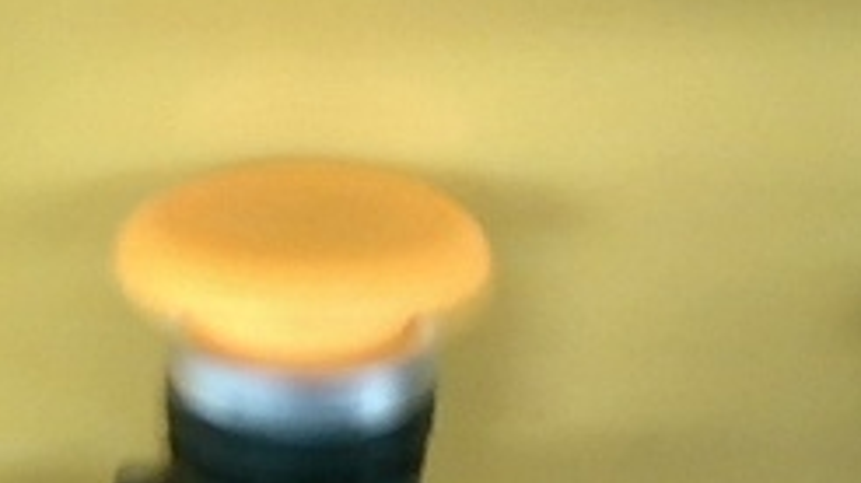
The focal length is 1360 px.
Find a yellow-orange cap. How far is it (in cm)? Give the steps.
Pixel: (281, 264)
Edge pixels: (117, 266), (488, 266)
Size in the image = 488 - 117 = 371 px
Actual size ≈ 4.2 cm
Depth = focal length · actual size / size in the image = 1360 · 4.2 / 371 = 15.4 cm
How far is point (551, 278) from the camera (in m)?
0.169
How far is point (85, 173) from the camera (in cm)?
16.3
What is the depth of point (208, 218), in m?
0.154
